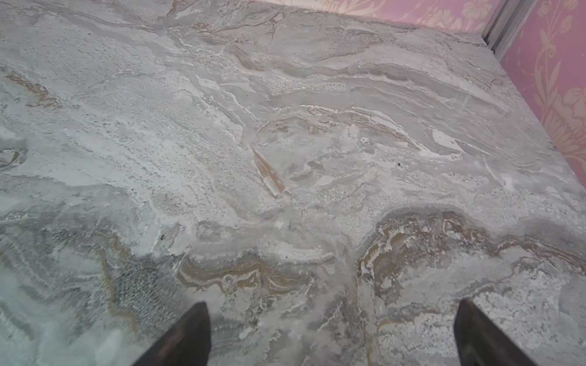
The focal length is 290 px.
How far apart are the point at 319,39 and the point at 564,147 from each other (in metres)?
0.357

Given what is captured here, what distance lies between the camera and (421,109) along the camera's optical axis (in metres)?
0.317

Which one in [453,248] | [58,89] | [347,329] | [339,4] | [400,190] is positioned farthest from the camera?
[339,4]

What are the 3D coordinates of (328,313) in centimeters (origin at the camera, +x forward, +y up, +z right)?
(19.8, -7.8, 2.5)

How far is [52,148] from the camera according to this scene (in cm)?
26.0

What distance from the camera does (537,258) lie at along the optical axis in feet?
0.730

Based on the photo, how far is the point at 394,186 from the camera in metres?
0.255

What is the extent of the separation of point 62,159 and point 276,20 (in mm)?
293

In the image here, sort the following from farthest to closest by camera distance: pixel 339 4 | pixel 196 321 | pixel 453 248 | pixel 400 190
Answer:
pixel 339 4 → pixel 400 190 → pixel 453 248 → pixel 196 321

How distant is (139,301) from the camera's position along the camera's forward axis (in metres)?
0.200

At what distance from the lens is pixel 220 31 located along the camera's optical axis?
1.238 feet

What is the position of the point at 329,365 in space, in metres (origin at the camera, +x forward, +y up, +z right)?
(0.182, -0.099, 0.023)

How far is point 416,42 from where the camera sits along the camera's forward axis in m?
0.402

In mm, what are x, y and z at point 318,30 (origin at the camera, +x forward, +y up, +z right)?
(398, 204, 37)

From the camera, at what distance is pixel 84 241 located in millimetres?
219

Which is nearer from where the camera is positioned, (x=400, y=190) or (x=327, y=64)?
(x=400, y=190)

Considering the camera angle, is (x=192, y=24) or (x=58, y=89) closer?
(x=58, y=89)

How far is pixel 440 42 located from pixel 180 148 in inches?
15.40

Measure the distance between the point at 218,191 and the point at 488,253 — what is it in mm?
220

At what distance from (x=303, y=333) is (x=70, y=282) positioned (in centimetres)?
14.4

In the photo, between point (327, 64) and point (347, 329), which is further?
point (327, 64)

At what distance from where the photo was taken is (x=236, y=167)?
0.258 m

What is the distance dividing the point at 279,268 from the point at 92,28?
34.7cm
